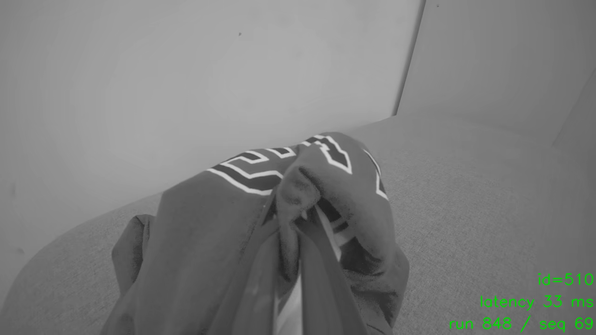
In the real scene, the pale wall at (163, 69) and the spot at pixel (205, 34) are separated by 3.5 in, point to point.
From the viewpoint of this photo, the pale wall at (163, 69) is 13.7 in away.
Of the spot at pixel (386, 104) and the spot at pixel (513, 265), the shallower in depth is the spot at pixel (513, 265).
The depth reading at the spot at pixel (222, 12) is 14.4 in.
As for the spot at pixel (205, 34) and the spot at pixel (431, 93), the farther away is the spot at pixel (431, 93).
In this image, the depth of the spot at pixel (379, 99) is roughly 30.7 in.
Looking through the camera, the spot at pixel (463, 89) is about 28.4 in away.
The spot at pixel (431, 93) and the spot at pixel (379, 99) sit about 7.3 in from each other.
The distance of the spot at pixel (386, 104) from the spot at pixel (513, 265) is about 29.0 in.
